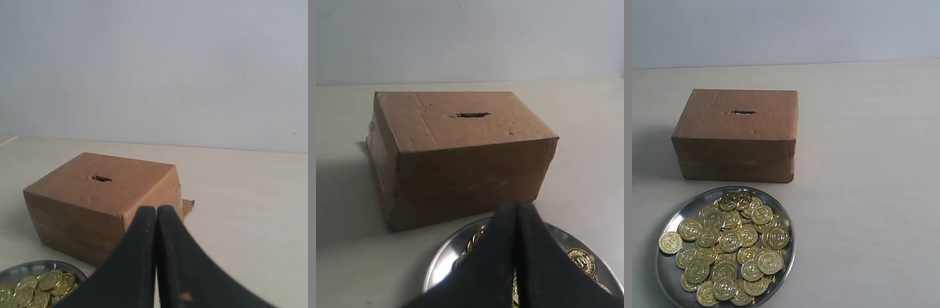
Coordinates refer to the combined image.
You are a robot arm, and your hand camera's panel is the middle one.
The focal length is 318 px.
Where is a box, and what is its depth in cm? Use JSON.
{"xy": [459, 155], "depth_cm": 32.8}
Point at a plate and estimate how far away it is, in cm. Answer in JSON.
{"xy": [442, 263], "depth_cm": 31.4}
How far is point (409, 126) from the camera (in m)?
0.336
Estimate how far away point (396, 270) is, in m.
0.308
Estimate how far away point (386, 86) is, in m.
0.638
